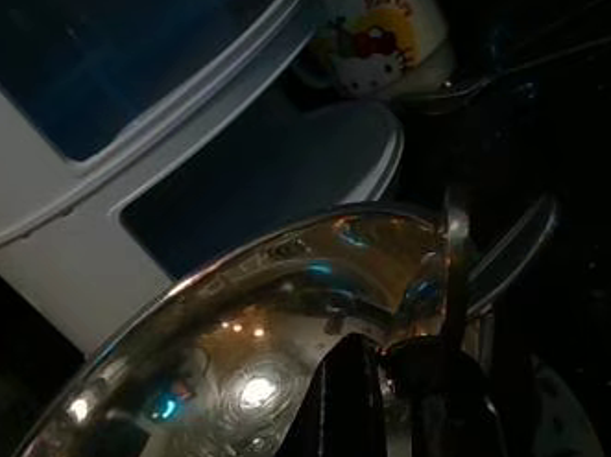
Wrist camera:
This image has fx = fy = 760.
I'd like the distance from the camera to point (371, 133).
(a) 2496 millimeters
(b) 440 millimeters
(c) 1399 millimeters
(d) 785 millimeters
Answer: b
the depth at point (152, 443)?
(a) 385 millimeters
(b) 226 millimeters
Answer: b
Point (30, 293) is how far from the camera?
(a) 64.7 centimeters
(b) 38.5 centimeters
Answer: b
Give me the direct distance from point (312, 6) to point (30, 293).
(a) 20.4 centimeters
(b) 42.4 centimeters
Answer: a
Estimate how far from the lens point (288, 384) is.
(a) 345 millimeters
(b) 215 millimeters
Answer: b
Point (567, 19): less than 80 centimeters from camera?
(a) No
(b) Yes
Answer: b
